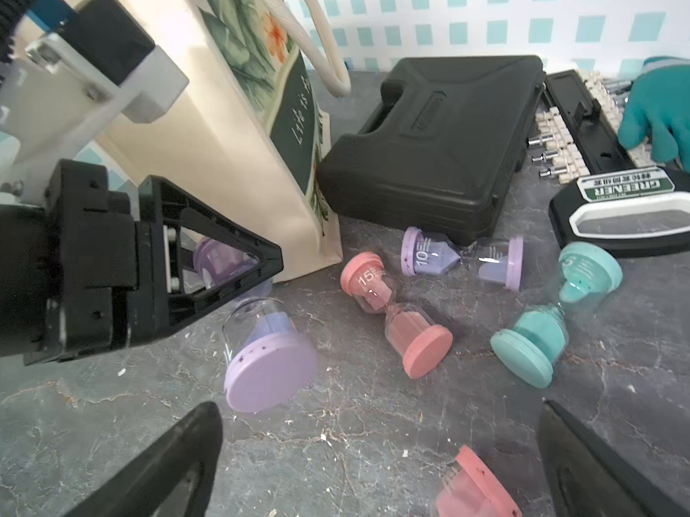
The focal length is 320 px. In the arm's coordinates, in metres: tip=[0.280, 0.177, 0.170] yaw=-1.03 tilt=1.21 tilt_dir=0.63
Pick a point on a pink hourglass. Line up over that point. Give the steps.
Pink hourglass: at (475, 498)
Where the gripper would land: (436, 492)
Error right in the image ~ 0.022 m
Error up in the image ~ -0.004 m
Image right, in the arm's axes = (cos(yaw), sin(yaw)) = (cos(-1.03), sin(-1.03)) = (0.515, -0.857)
Image up, in the arm's axes = (-sin(yaw), cos(yaw)) = (0.857, 0.515)
Move = error right * image right + error up * image up = 0.022 * (0.515, -0.857) + (-0.004) * (0.857, 0.515) = (0.008, -0.021) m
Target = tip + move = (0.280, 0.177) + (0.008, -0.021) = (0.288, 0.156) m
Distance to move = sqrt(0.008**2 + (-0.021)**2) = 0.022 m
Already lined up (within 0.02 m)? 0.022 >= 0.02, so no
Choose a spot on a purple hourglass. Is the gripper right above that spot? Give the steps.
Purple hourglass: at (271, 374)
Where the gripper would land: (436, 492)
Error right in the image ~ -0.061 m
Error up in the image ~ 0.033 m
Image right, in the arm's axes = (cos(yaw), sin(yaw)) = (cos(-1.03), sin(-1.03)) = (0.515, -0.857)
Image up, in the arm's axes = (-sin(yaw), cos(yaw)) = (0.857, 0.515)
Move = error right * image right + error up * image up = -0.061 * (0.515, -0.857) + 0.033 * (0.857, 0.515) = (-0.003, 0.069) m
Target = tip + move = (0.280, 0.177) + (-0.003, 0.069) = (0.277, 0.246) m
Distance to move = sqrt((-0.003)**2 + 0.069**2) = 0.069 m
Lined up (within 0.02 m)? 0.069 >= 0.02, so no
